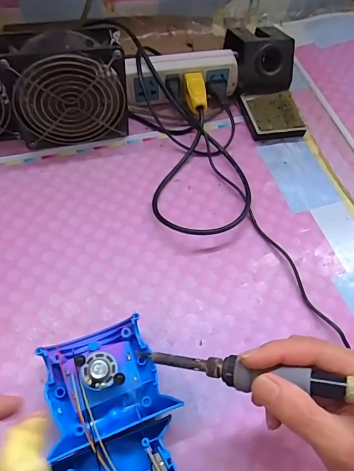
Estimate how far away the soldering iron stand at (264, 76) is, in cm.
49.6
